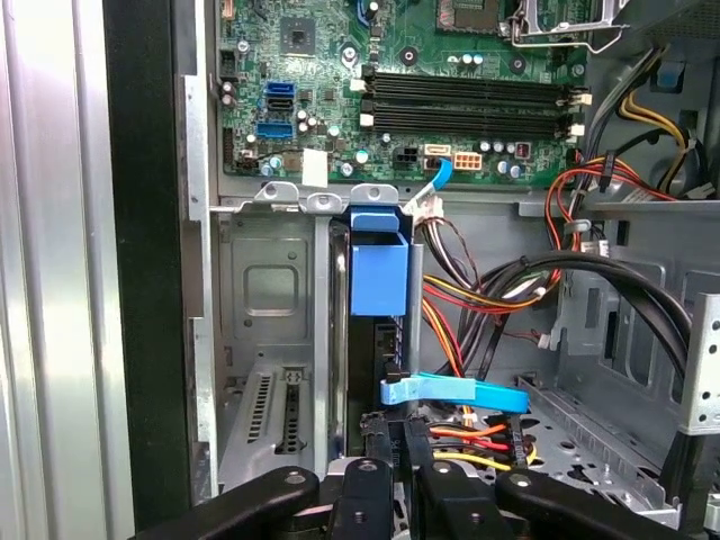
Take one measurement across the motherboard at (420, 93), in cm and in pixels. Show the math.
True span ≈ 23.7 cm
Opposite edges: (218, 93), (582, 93)
Span in the image = 582 − 218 = 364 px
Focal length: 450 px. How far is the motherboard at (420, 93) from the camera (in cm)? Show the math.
Depth = focal length × true span ÷ span in the image = 450 × 23.7 ÷ 364 = 29.3 cm
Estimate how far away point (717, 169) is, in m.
0.33
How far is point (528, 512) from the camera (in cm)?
10.2
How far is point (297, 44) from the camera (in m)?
0.28
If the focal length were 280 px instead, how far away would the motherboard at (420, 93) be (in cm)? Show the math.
Depth = focal length × true span ÷ span in the image = 280 × 23.7 ÷ 364 = 18.2 cm
